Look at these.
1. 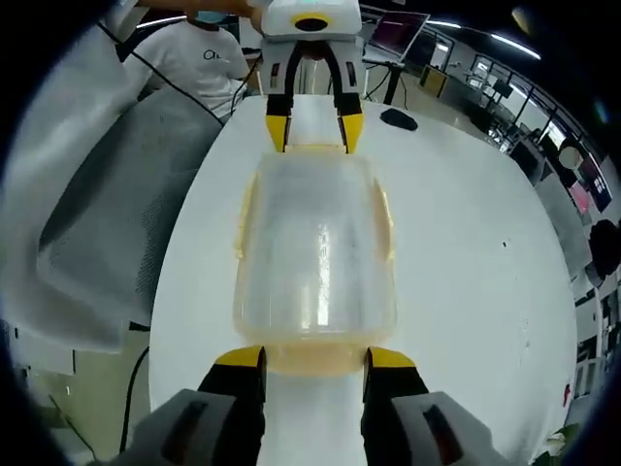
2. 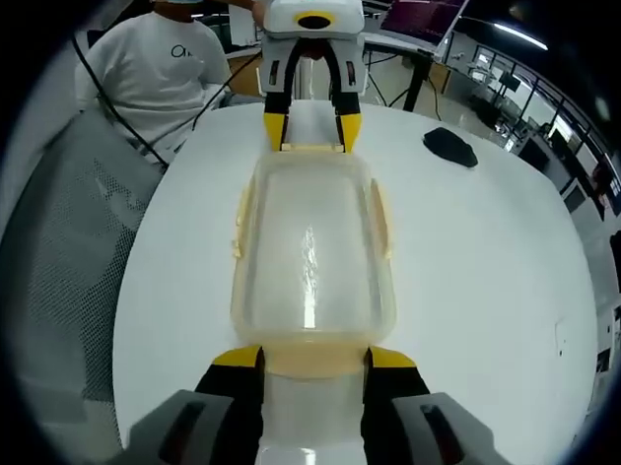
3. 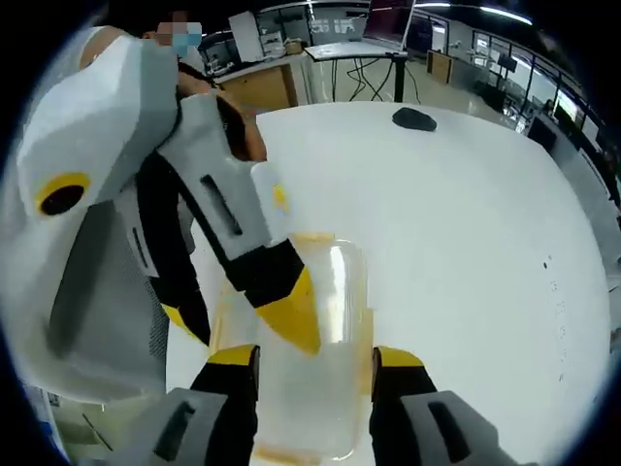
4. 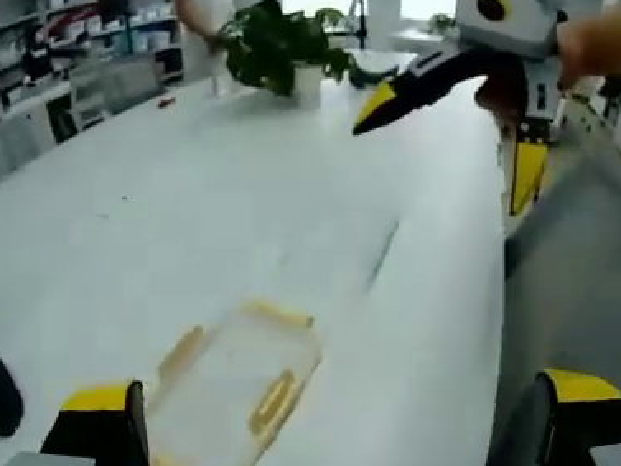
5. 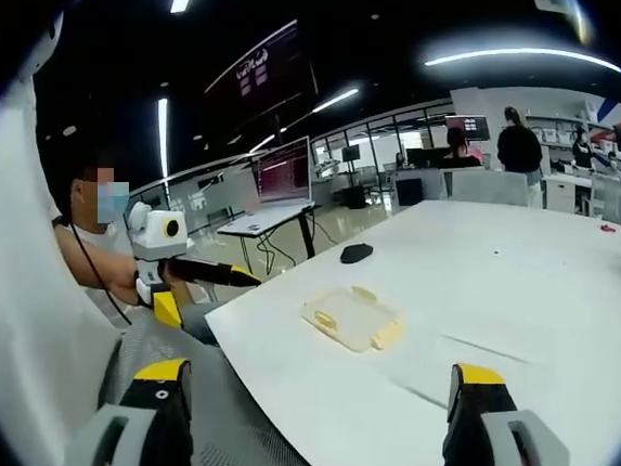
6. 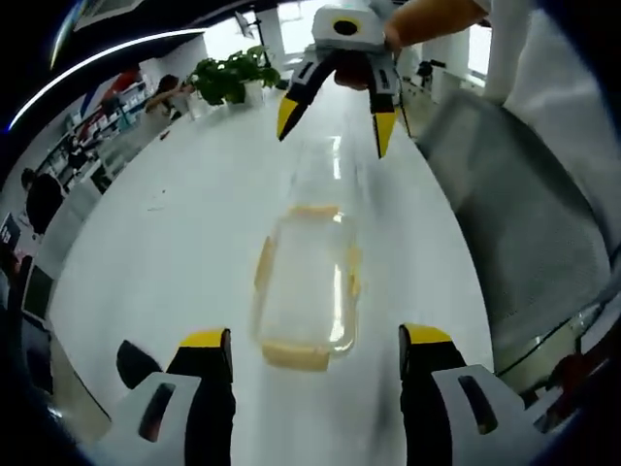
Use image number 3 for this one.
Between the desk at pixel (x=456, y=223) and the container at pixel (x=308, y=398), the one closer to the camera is the container.
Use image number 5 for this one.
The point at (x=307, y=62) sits 557 mm from the camera.
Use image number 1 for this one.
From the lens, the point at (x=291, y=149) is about 201 mm away.
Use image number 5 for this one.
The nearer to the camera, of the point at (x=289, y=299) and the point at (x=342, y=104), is the point at (x=289, y=299).
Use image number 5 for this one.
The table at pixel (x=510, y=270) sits 353 mm from the camera.
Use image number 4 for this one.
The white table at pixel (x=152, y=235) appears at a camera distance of 459 mm.
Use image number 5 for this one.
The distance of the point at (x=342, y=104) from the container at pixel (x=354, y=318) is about 5901 mm.
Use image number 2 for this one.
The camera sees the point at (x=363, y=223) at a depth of 175 mm.
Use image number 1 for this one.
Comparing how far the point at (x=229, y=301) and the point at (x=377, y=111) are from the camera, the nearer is the point at (x=229, y=301).
